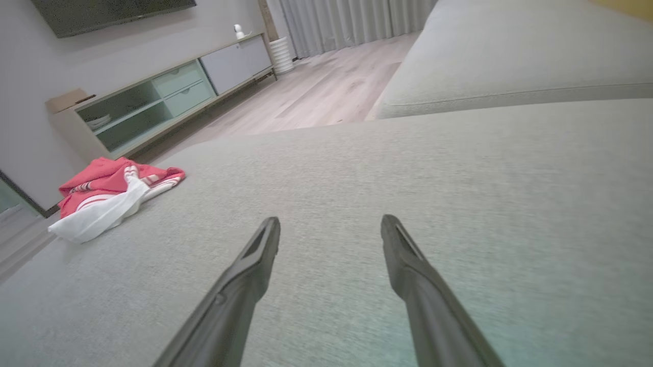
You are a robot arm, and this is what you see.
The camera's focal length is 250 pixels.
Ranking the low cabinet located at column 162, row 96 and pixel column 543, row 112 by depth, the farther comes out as the low cabinet located at column 162, row 96.
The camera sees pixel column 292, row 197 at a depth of 247 mm.
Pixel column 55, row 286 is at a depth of 273 mm.
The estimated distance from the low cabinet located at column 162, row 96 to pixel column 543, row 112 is 2227 mm.
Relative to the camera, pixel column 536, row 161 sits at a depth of 191 mm.
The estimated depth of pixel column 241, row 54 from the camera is 2406 mm.
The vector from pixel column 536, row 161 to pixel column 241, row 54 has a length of 2807 mm.
